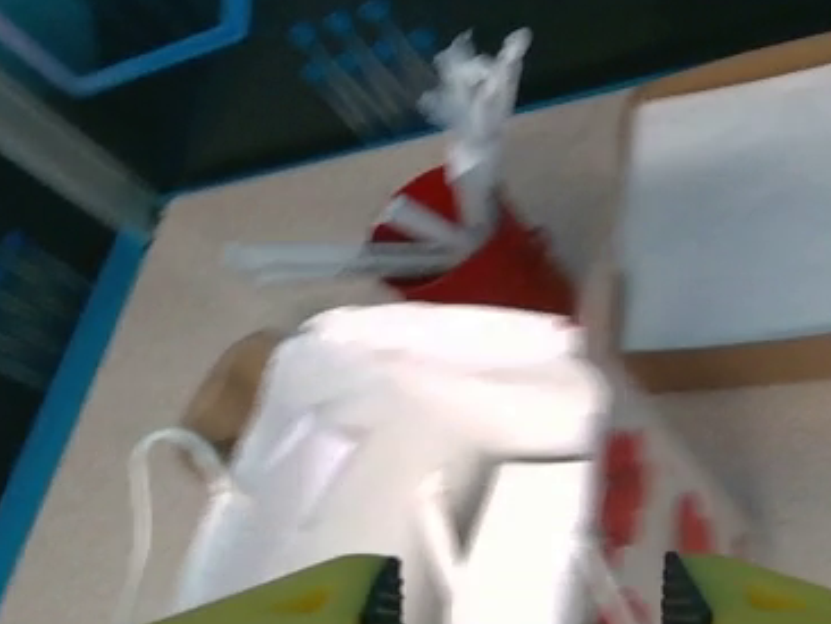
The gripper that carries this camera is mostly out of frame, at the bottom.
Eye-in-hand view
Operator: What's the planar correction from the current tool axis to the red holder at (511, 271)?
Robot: Move 0.7 cm to the left and 16.7 cm down.
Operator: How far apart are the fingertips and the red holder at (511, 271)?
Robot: I estimate 44.4 cm.
